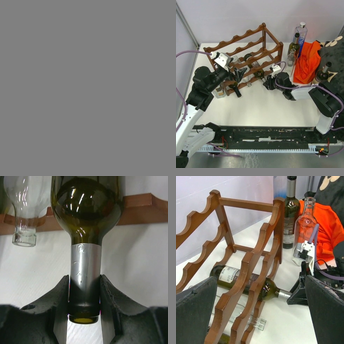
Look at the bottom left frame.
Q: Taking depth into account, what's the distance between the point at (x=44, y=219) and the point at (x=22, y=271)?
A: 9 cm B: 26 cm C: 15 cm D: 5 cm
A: A
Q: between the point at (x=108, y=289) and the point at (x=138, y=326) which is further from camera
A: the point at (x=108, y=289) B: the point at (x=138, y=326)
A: A
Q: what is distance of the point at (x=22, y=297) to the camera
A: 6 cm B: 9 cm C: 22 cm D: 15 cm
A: C
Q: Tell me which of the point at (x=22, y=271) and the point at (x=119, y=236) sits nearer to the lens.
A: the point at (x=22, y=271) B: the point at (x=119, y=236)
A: B
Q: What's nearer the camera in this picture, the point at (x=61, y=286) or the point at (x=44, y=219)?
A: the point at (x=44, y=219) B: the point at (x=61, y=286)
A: B
